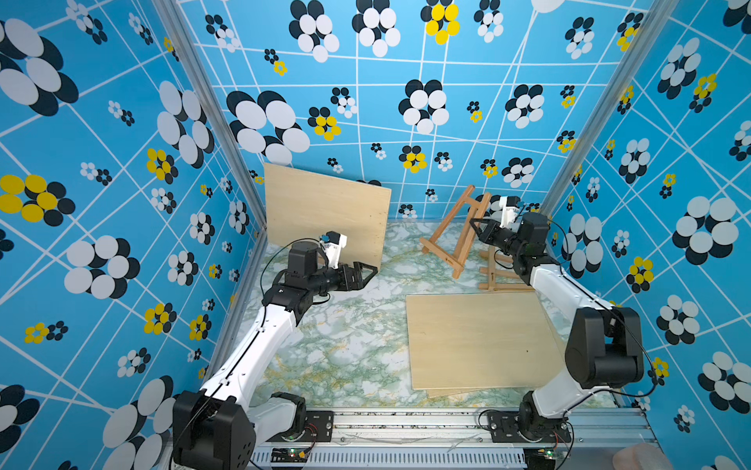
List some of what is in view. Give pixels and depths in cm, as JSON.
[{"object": "pink round object", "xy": [637, 458], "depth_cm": 69.6}]
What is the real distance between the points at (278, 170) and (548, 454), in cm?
110.6
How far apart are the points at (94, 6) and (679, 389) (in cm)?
146.3
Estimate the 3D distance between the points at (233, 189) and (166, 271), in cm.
41.3
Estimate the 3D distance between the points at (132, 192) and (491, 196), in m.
0.898
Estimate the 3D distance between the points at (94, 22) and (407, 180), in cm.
87.7
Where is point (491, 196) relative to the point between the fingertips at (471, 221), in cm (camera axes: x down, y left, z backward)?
-6.9, -4.9, 3.0
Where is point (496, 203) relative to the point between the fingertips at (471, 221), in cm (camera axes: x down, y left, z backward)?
-4.2, -4.8, 7.3
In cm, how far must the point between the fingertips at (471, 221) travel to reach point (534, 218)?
20.5
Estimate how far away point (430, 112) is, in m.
0.926
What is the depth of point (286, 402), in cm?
64.2
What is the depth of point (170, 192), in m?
0.742
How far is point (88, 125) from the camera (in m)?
0.531
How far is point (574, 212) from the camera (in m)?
1.054
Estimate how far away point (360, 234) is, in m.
0.942
